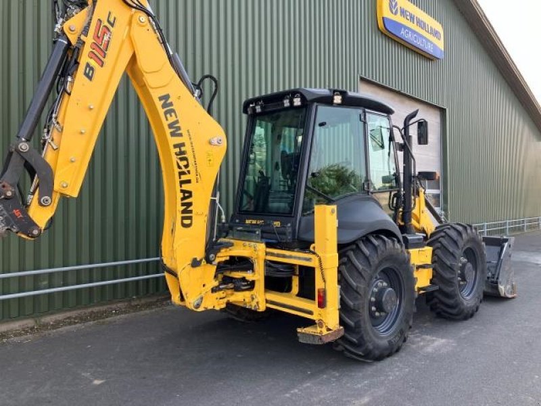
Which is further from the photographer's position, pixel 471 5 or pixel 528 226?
pixel 528 226

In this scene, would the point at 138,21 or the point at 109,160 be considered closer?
the point at 138,21

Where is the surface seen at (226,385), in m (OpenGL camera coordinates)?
(-0.38, -1.55, -3.81)

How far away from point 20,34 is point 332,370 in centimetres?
527

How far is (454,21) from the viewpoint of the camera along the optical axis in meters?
15.1

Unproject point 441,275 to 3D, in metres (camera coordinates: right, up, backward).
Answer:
(2.08, -0.88, -5.47)

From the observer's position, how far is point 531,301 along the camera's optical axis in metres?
6.74

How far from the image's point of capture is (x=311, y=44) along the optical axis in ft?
31.8

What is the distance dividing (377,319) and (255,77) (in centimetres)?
541

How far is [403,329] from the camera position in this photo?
4.54 metres

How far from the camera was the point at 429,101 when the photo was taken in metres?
13.8

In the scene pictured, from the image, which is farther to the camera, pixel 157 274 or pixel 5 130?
pixel 157 274

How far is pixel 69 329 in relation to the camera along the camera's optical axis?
543cm

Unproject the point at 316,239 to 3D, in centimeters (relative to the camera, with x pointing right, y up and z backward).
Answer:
(40, -32, -394)

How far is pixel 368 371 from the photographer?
412 cm

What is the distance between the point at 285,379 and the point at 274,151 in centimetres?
224

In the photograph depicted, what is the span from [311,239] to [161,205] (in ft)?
11.4

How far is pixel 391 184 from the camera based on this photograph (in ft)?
17.3

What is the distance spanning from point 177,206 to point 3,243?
2.73 metres

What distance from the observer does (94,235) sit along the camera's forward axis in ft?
20.2

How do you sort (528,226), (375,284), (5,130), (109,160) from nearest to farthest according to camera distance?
(375,284) → (5,130) → (109,160) → (528,226)

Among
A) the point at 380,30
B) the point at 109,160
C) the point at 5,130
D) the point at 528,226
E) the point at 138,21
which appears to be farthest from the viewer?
the point at 528,226

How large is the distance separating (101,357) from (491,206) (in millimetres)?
16545
